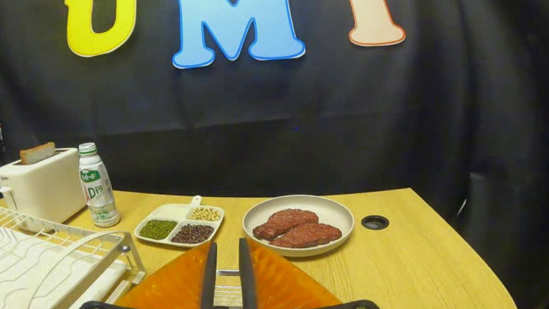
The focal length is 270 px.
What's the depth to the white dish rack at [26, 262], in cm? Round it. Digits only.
26
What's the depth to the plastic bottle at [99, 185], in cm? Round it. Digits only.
43
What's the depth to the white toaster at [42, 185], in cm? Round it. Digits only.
37
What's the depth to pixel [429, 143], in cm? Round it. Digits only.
66
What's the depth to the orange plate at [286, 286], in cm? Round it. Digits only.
10
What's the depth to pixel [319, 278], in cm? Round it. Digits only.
34
